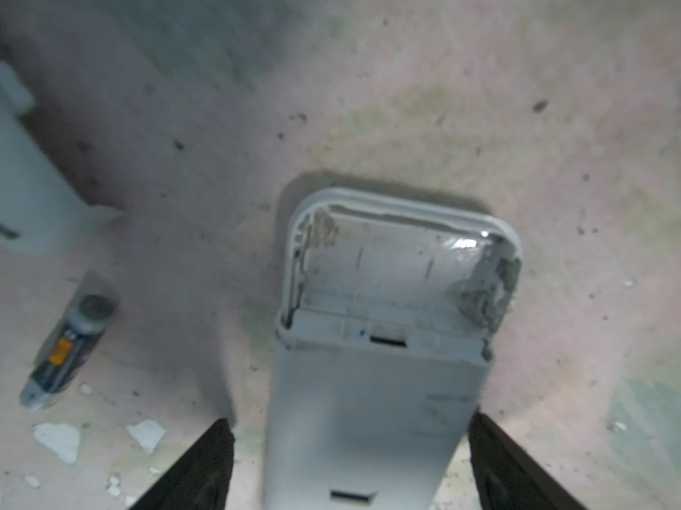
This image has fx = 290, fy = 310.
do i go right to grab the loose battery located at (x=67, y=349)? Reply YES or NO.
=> NO
